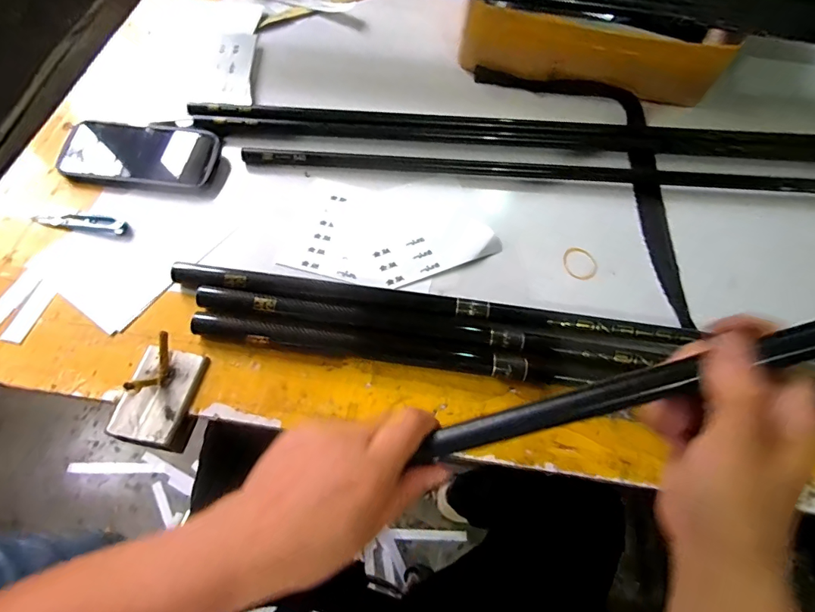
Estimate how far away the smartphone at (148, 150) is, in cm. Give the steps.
Edge pixels: (61, 149), (218, 162)
True span across the line of sight: about 18.1 cm
Span in the image = sqrt((218 - 61)^2 + (162 - 149)^2) = 158 px
Focal length: about 420 px
Distance = focal length * true span / span in the image = 420 * 18.1 / 158 = 48.1 cm
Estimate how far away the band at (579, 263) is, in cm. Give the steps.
Edge pixels: (562, 263), (597, 263)
True span across the line of sight: about 3.9 cm
Span in the image = 597 - 562 = 35 px
Distance = focal length * true span / span in the image = 420 * 3.9 / 35 = 46.8 cm
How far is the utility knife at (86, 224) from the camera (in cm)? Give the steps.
Edge pixels: (32, 218), (129, 229)
True span across the line of sight: about 10.4 cm
Span in the image = sqrt((129 - 32)^2 + (229 - 218)^2) = 98 px
Distance = focal length * true span / span in the image = 420 * 10.4 / 98 = 44.6 cm
